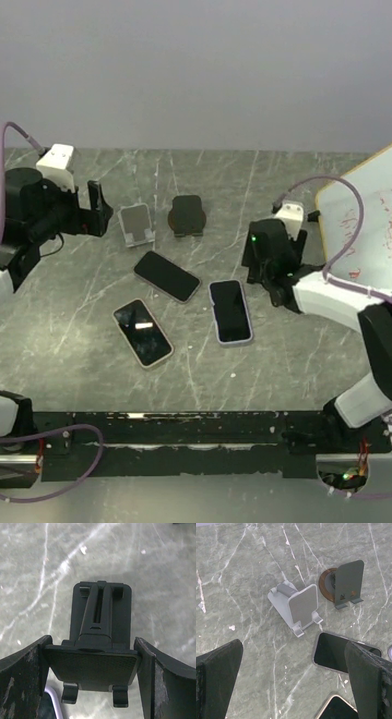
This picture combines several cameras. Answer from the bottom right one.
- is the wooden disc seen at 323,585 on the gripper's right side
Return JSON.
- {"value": true}
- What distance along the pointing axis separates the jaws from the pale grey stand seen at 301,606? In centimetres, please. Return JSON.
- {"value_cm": 14.5}
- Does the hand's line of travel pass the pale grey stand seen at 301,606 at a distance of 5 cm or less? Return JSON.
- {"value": false}
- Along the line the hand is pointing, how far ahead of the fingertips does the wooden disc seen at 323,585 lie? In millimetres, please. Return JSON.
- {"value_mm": 251}
